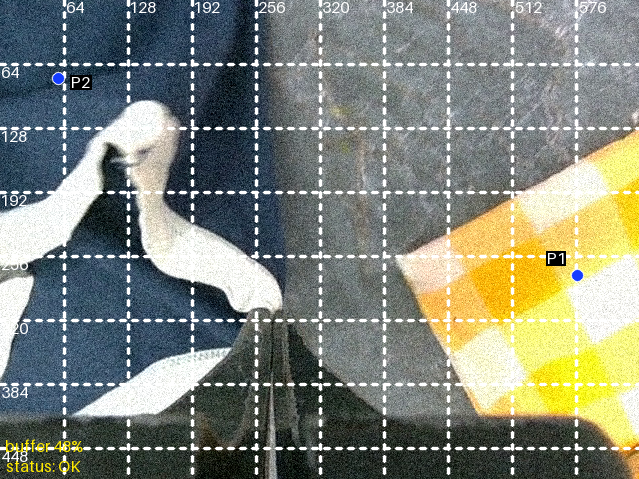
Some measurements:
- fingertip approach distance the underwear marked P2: 7 cm
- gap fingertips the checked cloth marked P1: 11 cm
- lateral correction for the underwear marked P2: left
